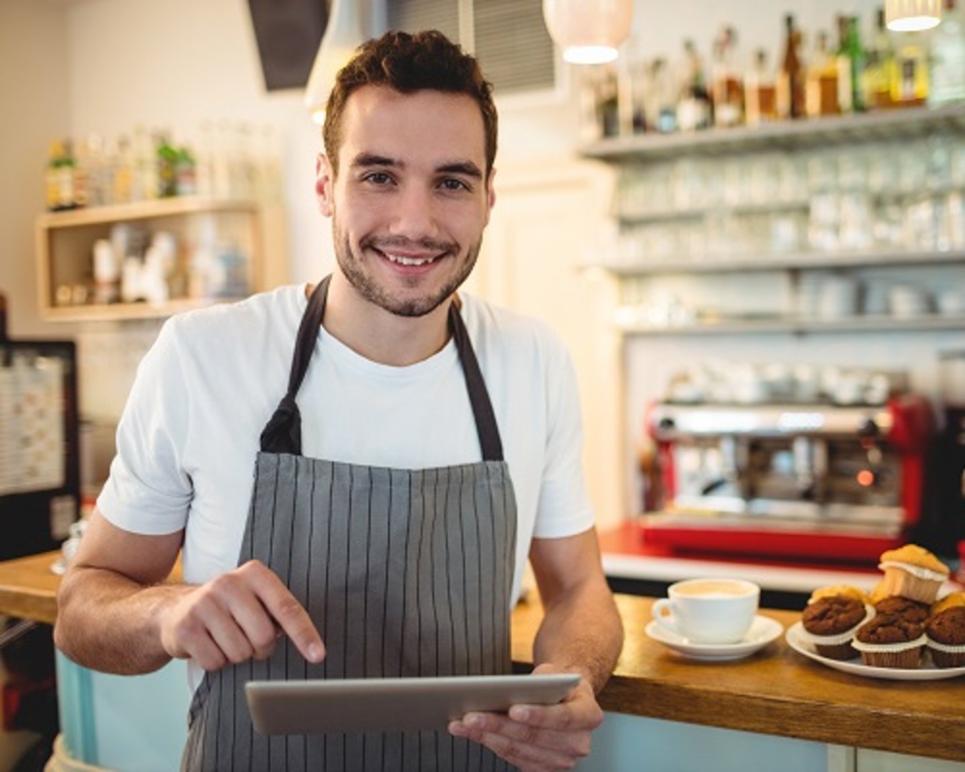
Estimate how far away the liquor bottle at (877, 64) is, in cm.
375.4
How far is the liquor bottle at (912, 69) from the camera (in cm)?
366.0
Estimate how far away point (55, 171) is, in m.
5.812
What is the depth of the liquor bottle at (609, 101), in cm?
421.5
